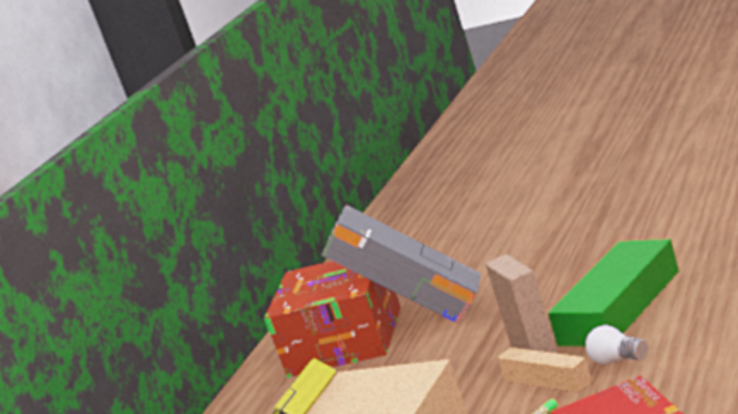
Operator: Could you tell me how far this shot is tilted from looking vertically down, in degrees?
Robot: 72
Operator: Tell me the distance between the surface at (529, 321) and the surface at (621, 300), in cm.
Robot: 8.1
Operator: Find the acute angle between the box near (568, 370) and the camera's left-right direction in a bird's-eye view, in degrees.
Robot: 46
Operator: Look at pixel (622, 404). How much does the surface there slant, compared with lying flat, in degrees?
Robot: 0
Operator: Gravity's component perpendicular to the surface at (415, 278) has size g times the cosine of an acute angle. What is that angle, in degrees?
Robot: 90
